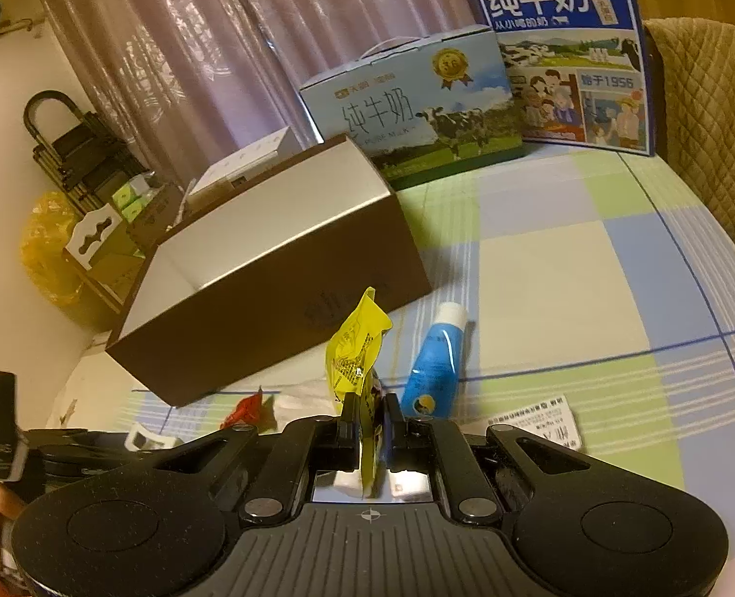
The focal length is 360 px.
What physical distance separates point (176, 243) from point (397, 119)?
0.382 meters

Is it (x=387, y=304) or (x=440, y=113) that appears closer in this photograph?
(x=387, y=304)

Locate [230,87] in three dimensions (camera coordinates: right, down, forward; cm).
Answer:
(-59.7, -92.9, 133.0)

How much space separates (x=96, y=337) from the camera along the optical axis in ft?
4.602

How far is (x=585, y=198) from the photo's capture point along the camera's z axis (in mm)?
376

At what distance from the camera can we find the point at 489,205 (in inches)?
17.11

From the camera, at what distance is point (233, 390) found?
0.382 meters

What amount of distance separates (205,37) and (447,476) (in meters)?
1.733

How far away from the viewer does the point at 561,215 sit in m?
0.372

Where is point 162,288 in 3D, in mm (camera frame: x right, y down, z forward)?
(-305, -18, 485)

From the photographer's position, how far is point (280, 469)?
68 mm

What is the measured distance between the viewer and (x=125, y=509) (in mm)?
46

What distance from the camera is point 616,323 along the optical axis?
257 millimetres

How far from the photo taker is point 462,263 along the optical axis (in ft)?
1.255

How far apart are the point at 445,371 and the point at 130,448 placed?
1.006ft

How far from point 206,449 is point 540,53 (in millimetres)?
563

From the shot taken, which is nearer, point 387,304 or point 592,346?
point 592,346

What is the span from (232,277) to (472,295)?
22.4 centimetres

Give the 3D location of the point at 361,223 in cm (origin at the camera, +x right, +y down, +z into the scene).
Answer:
(-0.5, -6.3, 30.3)

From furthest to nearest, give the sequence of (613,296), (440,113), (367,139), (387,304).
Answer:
(367,139) > (440,113) > (387,304) > (613,296)

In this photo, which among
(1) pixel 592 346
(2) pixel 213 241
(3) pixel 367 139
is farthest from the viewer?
(2) pixel 213 241

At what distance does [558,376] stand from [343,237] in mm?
209

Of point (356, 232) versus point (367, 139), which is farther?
point (367, 139)
